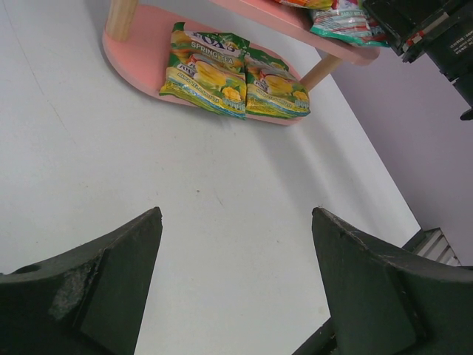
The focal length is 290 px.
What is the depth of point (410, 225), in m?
0.667
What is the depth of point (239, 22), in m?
0.627
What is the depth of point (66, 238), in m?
0.293
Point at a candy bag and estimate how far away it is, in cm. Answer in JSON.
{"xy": [205, 66], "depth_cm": 42.5}
